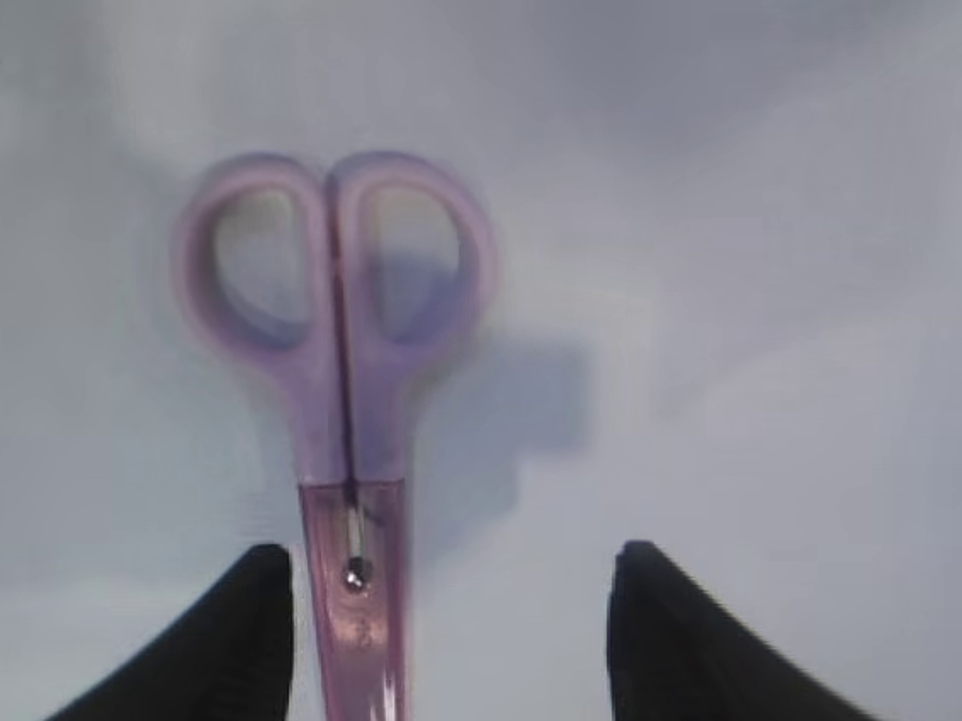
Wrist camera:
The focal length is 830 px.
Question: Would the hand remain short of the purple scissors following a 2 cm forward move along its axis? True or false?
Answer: true

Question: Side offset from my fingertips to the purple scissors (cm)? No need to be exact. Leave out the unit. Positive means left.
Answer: +2

